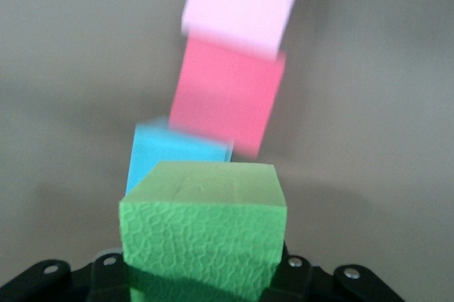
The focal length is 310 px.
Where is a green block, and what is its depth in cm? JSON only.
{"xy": [203, 223], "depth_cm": 10.7}
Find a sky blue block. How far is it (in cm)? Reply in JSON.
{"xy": [158, 143], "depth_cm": 19.5}
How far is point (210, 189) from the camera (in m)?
0.12
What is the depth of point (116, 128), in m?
0.26
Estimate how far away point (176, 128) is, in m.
0.19
